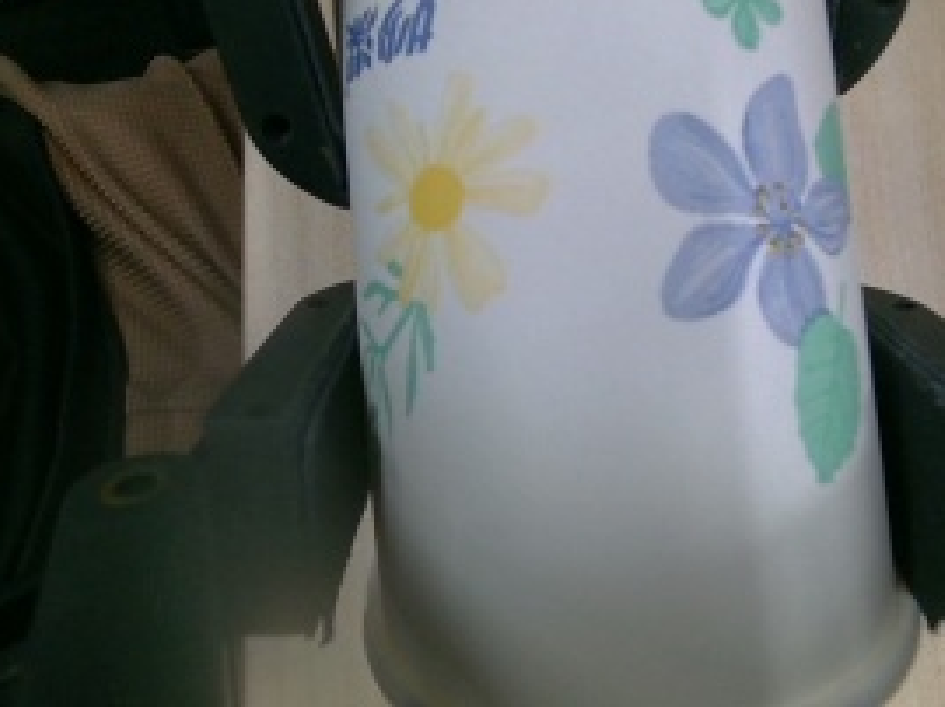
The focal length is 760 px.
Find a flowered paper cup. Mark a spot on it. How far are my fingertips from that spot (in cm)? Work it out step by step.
Where the fingertips would meet: pixel (593, 344), depth ≈ 11.2 cm
Flowered paper cup: pixel (635, 540), depth ≈ 5.5 cm
Ahead = object depth − fingertip depth = 5.5 − 11.2 = -5.7 cm
Right of the fingertips ≈ -0.2 cm
Down from the fingertips ≈ 1.0 cm
Total distance = √(ahead² + right² + down²) = √((-5.7)² + (-0.2)² + 1.0²) = 5.8 cm
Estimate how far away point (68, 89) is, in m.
0.290
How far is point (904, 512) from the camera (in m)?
0.069
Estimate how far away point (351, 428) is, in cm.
7.2
